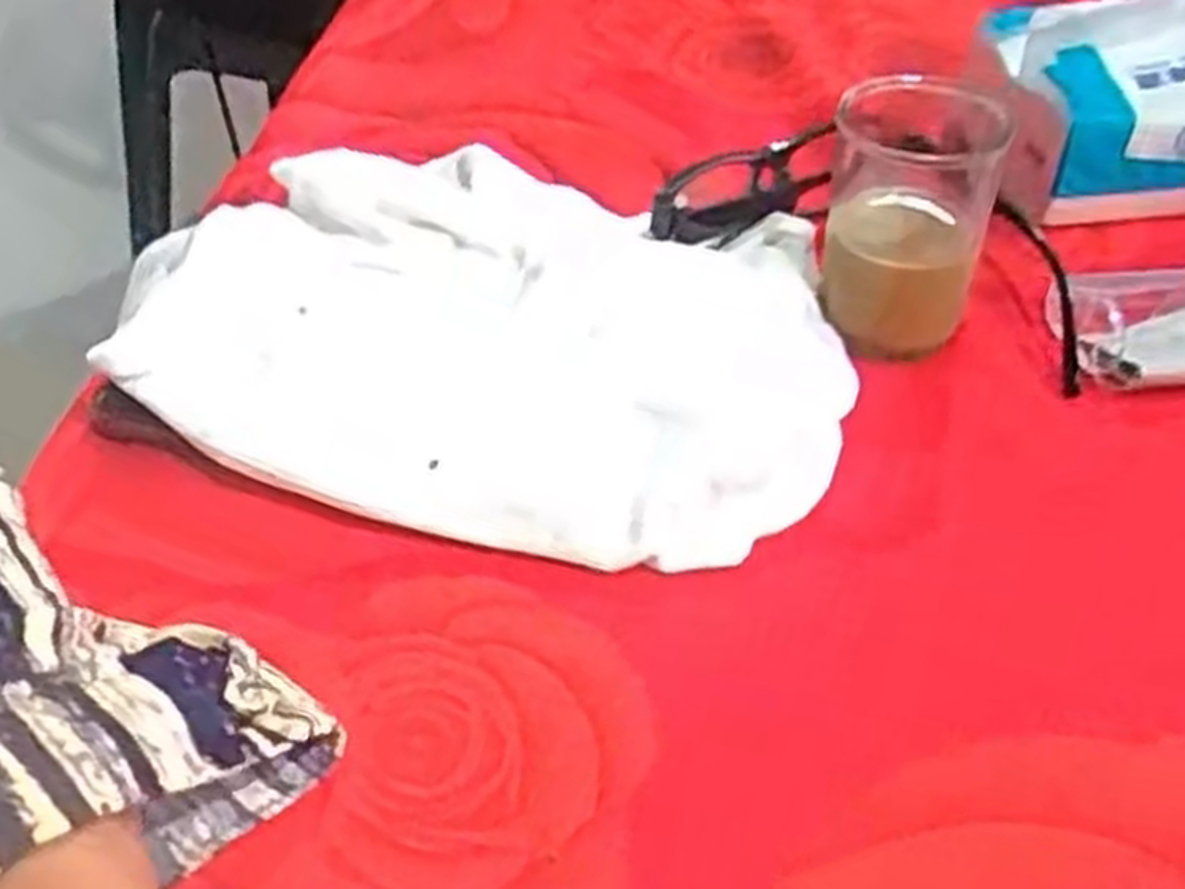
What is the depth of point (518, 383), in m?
0.394
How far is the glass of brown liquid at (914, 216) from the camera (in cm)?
40.6
